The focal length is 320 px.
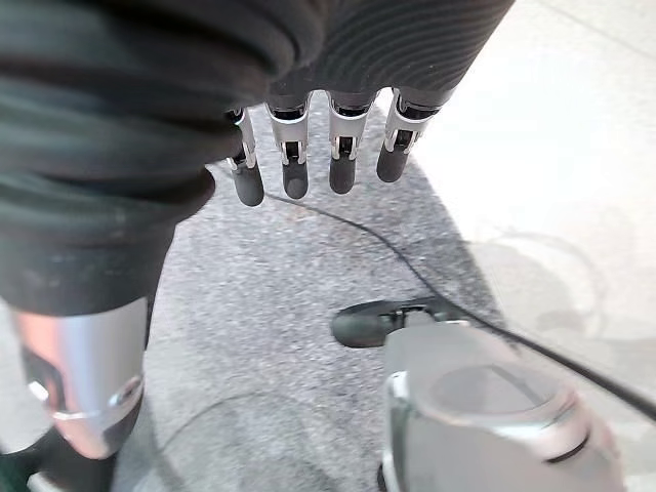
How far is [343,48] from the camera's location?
7.0 centimetres

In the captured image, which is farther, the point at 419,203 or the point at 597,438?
the point at 419,203

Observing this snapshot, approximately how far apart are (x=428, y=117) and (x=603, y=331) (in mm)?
556

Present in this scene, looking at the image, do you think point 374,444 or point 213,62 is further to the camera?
point 374,444

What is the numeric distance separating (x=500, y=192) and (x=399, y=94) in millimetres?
509

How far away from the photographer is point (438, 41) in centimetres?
7.2

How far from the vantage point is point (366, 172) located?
0.57 m

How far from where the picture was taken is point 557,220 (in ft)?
1.67

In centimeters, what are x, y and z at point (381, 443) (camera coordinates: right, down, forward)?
(11.4, 30.1, 54.4)

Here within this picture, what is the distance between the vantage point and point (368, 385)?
552mm

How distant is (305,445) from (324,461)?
41 mm

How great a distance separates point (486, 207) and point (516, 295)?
148mm

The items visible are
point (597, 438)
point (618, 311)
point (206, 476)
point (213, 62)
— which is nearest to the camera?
point (213, 62)

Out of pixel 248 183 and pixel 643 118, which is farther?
pixel 643 118

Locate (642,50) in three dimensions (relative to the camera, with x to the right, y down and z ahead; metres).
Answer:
(0.517, -0.335, 0.494)

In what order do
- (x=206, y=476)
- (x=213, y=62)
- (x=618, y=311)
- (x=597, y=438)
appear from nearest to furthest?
(x=213, y=62) → (x=597, y=438) → (x=618, y=311) → (x=206, y=476)

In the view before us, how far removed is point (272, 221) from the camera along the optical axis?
60.0cm

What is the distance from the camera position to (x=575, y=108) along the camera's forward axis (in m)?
0.51

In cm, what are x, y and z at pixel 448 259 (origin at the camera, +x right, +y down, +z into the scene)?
(22.0, -0.5, 53.0)

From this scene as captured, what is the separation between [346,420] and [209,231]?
0.43 metres

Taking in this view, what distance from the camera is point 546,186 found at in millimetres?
513

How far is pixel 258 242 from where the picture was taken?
603 millimetres

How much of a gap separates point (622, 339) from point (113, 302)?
2.182 feet
